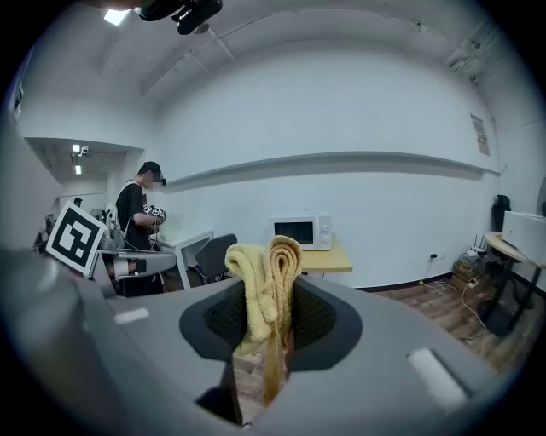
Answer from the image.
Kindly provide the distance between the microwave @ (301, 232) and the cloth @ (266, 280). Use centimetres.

82 cm.

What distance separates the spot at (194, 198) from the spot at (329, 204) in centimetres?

181 cm.

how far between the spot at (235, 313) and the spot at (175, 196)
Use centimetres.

246 cm.

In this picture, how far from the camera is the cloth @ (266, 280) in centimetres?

9 cm.

